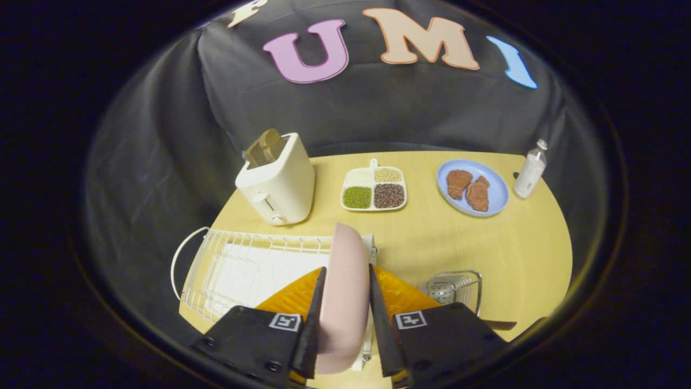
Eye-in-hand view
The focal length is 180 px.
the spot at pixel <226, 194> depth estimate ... 64.3 centimeters
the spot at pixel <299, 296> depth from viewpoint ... 8.9 centimeters
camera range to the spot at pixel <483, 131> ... 46.3 centimeters
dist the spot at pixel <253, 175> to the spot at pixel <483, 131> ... 73.8 centimeters
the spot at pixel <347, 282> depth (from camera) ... 10.1 centimeters
